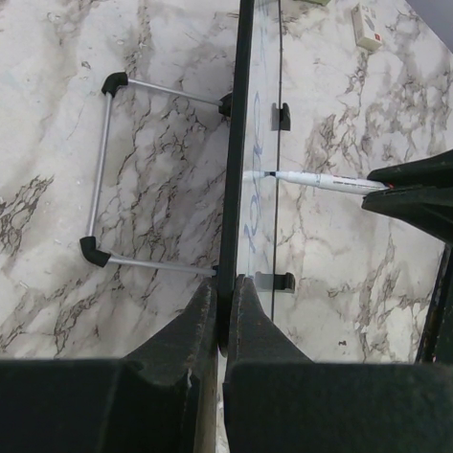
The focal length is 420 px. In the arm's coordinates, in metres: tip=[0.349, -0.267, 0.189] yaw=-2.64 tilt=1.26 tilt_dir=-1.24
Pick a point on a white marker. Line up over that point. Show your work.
White marker: pixel (321, 181)
Where the gripper would land: (123, 336)
Error right in the picture: about 0.093 m
Error up in the picture: about 0.091 m
Picture right, in the arm's axes = (cos(yaw), sin(yaw)) = (cos(-2.64), sin(-2.64)) = (-0.877, -0.481)
Picture up, in the arm's axes = (-sin(yaw), cos(yaw)) = (0.481, -0.877)
Move = error right * picture right + error up * picture up = 0.093 * (-0.877, -0.481) + 0.091 * (0.481, -0.877) = (-0.038, -0.125) m
Target = tip + move = (0.349, -0.267) + (-0.038, -0.125) = (0.311, -0.392) m
Distance to move = sqrt((-0.038)^2 + (-0.125)^2) = 0.131 m
Lined up before moving (within 0.02 m)? 0.131 >= 0.02, so no
